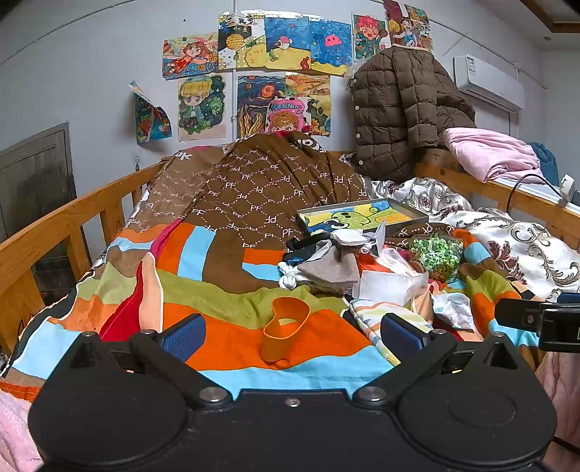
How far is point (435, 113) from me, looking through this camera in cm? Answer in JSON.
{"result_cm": 87.8}
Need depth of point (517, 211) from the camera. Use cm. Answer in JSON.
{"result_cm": 58.5}
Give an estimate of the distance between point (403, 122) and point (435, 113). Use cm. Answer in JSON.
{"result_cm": 17.4}
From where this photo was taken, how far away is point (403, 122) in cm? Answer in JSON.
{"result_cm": 102.8}
